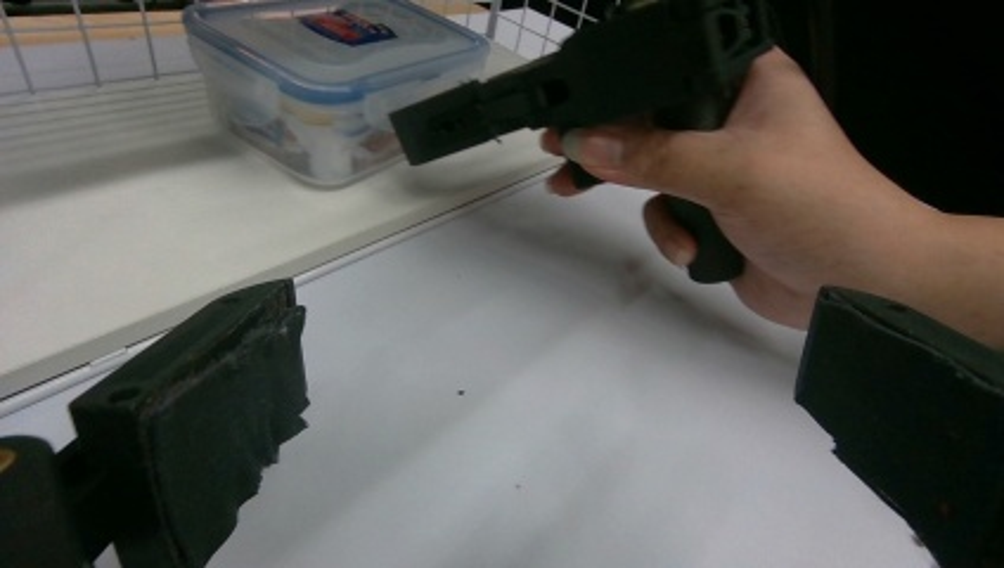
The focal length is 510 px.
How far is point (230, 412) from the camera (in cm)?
7.0
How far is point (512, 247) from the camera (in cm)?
25.5
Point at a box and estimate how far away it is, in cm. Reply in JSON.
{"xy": [311, 65], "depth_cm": 20.5}
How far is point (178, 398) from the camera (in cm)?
6.0
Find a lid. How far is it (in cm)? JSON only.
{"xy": [337, 48], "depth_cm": 22.0}
